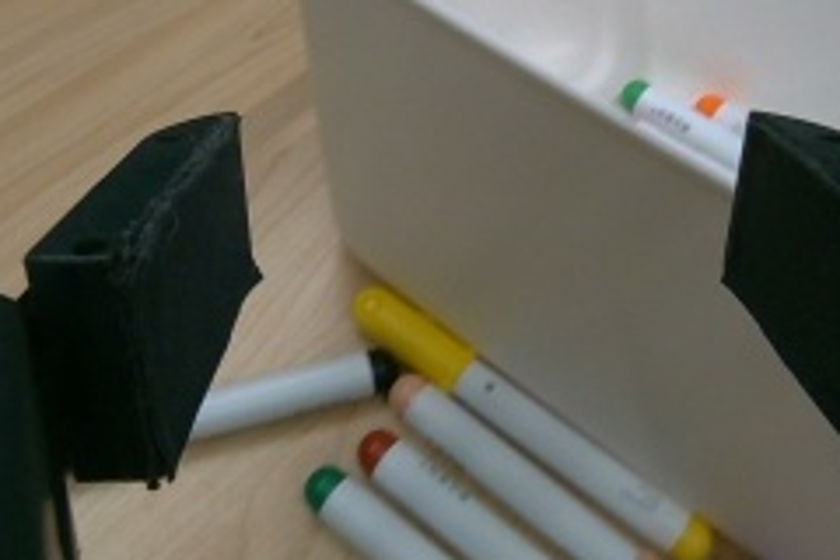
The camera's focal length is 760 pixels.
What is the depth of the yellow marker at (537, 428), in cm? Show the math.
Physical span ≈ 13.5 cm
Edges: (357, 297), (708, 552)
Span in the image = √((708 − 357)² + (552 − 297)²) = 434 px
Distance from the camera = focal length × physical span / span in the image = 760 × 13.5 / 434 = 23.6 cm
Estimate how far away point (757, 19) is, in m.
0.299
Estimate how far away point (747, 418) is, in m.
0.176
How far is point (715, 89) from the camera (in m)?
0.328
